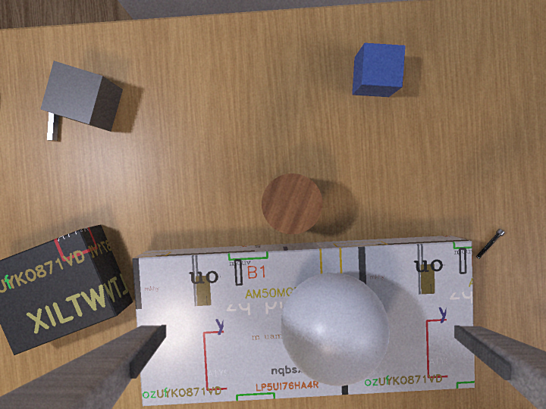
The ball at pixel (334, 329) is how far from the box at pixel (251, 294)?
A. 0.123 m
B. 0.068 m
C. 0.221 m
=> B
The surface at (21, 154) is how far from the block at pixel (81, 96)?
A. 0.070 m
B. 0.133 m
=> A
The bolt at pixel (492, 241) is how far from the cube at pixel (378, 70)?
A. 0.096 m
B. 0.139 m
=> B
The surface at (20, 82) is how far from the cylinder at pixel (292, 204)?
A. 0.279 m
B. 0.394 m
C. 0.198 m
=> C
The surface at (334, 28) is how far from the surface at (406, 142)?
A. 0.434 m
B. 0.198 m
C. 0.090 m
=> C
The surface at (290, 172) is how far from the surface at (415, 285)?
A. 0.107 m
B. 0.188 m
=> A
